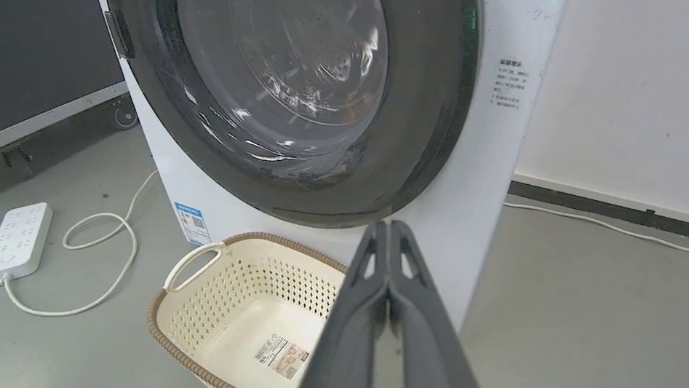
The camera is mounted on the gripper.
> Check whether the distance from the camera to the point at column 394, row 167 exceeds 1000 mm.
no
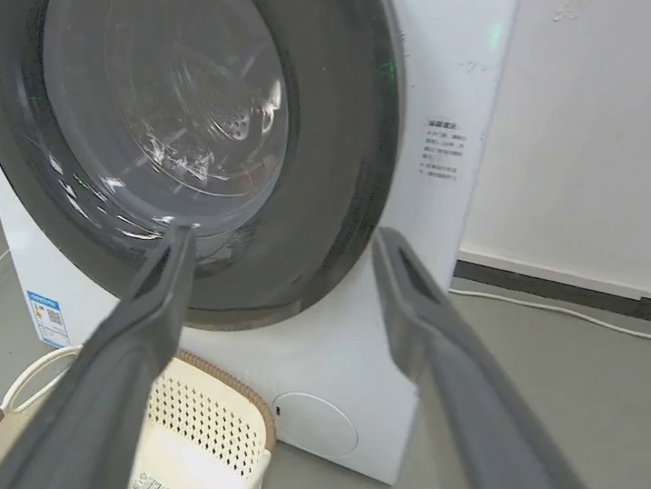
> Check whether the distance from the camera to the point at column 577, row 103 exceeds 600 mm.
yes
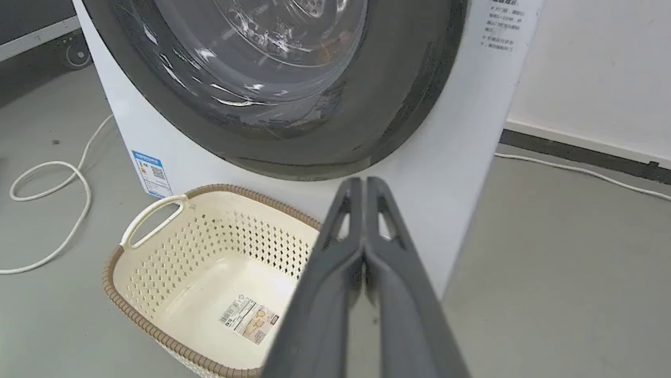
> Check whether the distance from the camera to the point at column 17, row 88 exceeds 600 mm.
yes
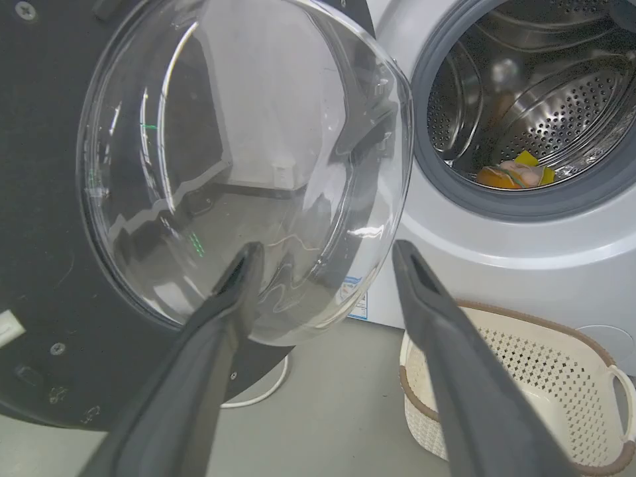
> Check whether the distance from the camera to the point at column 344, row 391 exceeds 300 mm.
yes
